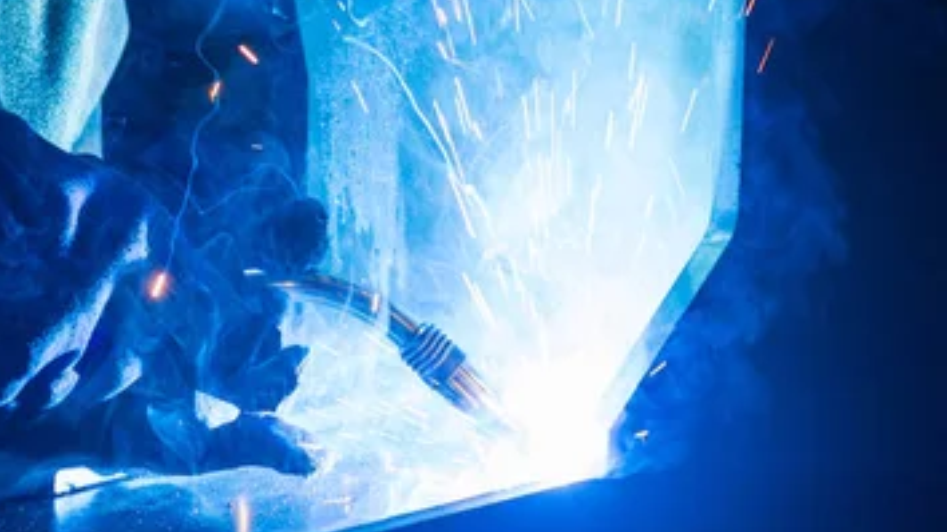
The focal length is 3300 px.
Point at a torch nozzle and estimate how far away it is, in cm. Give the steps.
Pixel: (410, 346)
Edges: (306, 274), (514, 429)
Apparent size = √((514 − 306)² + (429 − 274)²) = 259 px
Actual size ≈ 14.0 cm
Depth = focal length × actual size / apparent size = 3300 × 14.0 / 259 = 178.4 cm
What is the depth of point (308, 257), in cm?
177.0
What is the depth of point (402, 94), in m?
2.017
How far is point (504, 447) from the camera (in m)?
1.808
